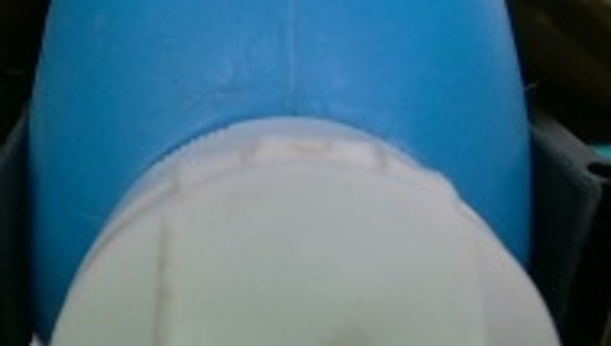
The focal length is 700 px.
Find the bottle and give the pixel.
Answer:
(282, 43)

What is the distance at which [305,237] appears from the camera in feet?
0.19

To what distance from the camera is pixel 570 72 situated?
15.2 centimetres

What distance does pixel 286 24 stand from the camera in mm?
75

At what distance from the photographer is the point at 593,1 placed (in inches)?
4.44
